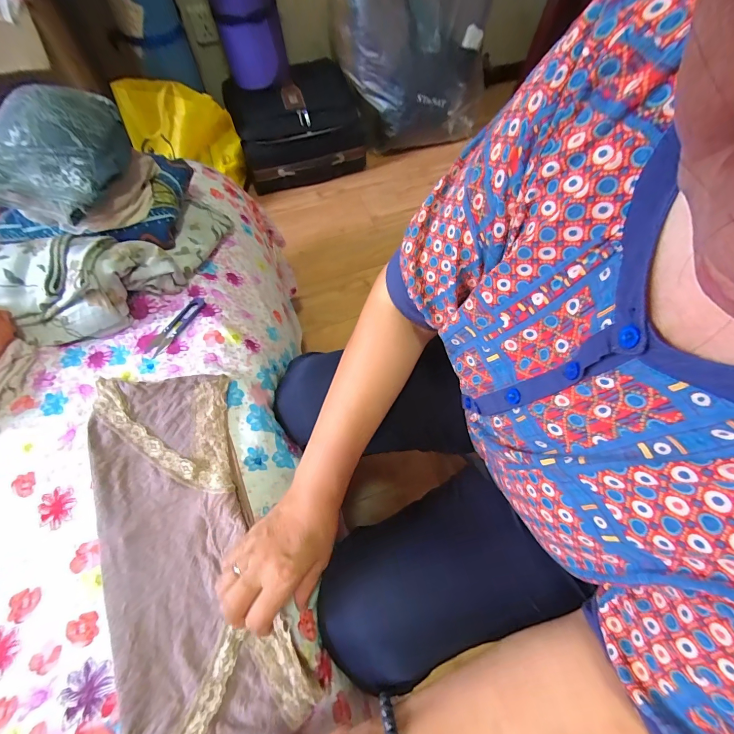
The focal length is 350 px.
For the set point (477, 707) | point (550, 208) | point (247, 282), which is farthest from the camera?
point (247, 282)

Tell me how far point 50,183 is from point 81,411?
274 millimetres

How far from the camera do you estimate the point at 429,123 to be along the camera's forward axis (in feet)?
4.258

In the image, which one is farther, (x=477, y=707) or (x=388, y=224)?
(x=388, y=224)

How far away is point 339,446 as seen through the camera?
0.362 meters

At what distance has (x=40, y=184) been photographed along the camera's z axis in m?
0.403

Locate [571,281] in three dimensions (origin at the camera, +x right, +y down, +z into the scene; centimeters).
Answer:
(13.2, -5.6, 22.6)

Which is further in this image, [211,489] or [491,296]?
[211,489]

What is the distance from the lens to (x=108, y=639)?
328 millimetres

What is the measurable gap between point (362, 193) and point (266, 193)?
1.179 ft

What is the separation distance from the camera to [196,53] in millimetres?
1195

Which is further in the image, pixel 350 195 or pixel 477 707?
pixel 350 195

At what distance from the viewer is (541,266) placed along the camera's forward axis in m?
0.239

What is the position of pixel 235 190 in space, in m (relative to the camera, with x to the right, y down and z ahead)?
(-0.264, -0.356, 0.691)

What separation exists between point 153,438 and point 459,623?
39.5cm

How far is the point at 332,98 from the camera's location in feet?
3.914

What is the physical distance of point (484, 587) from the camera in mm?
371

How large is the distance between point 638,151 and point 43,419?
1.957 feet

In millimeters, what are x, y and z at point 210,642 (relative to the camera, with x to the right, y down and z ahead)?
(-150, 264, 333)

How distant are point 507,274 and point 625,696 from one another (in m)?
0.305

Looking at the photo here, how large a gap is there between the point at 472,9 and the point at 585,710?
162.3cm

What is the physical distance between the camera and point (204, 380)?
1.423ft

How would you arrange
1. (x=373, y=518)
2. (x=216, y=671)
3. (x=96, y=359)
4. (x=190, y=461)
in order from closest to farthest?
1. (x=216, y=671)
2. (x=190, y=461)
3. (x=96, y=359)
4. (x=373, y=518)
